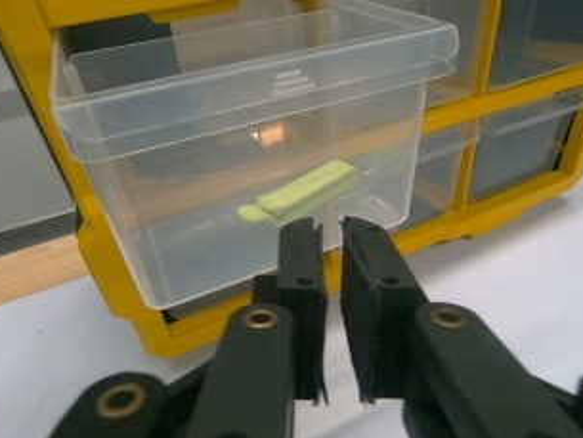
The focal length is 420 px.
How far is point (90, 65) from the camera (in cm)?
16.3
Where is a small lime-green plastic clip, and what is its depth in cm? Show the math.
Location: (289, 203)
Endpoints: (250, 221), (357, 169)
Size in pixels = sqrt((357 - 250)**2 + (221 - 169)**2) = 119 px
True size ~ 4.5 cm
Distance = focal length * true size / size in pixels = 420 * 4.5 / 119 = 15.9 cm
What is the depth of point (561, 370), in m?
0.257
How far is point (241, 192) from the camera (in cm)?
14.4
